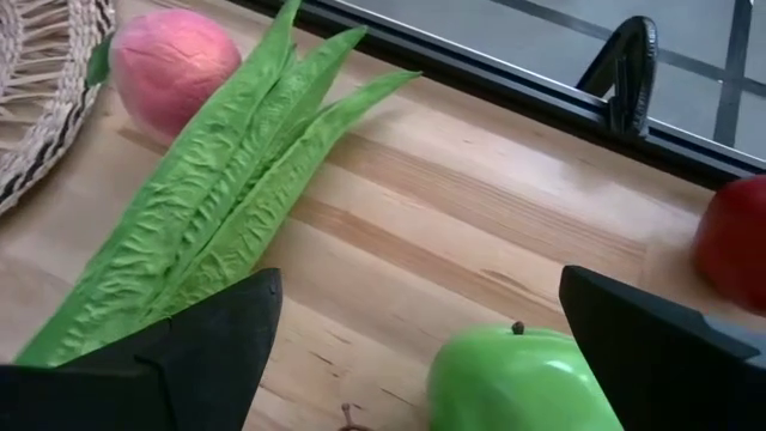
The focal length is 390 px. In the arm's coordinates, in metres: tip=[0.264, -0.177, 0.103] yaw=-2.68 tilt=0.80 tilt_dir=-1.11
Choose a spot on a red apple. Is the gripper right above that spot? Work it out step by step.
Red apple: pixel (730, 241)
Spot straight below the gripper: (408, 337)
Gap right in the image ≈ 0.165 m
Gap up in the image ≈ 0.044 m
Image right, in the arm's axes = (cos(yaw), sin(yaw)) = (cos(-2.68), sin(-2.68)) = (-0.895, -0.445)
Image up, in the arm's axes = (-sin(yaw), cos(yaw)) = (0.445, -0.895)
Move = gap right · image right + gap up · image up = 0.165 · (-0.895, -0.445) + 0.044 · (0.445, -0.895) = (-0.128, -0.113) m
New position = tip + move = (0.264, -0.177) + (-0.128, -0.113) = (0.136, -0.290) m
Distance to move = √((-0.128)² + (-0.113)²) = 0.171 m
Lined up (within 0.02 m)? 0.171 ≥ 0.02, so no
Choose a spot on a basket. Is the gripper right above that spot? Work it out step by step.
Basket: pixel (52, 29)
Spot straight below the gripper: (408, 337)
Gap right in the image ≈ -0.257 m
Gap up in the image ≈ 0.209 m
Image right, in the arm's axes = (cos(yaw), sin(yaw)) = (cos(-2.68), sin(-2.68)) = (-0.895, -0.445)
Image up, in the arm's axes = (-sin(yaw), cos(yaw)) = (0.445, -0.895)
Move = gap right · image right + gap up · image up = -0.257 · (-0.895, -0.445) + 0.209 · (0.445, -0.895) = (0.323, -0.073) m
New position = tip + move = (0.264, -0.177) + (0.323, -0.073) = (0.587, -0.250) m
Distance to move = √(0.323² + (-0.073)²) = 0.331 m
Lined up (within 0.02 m)? 0.331 ≥ 0.02, so no
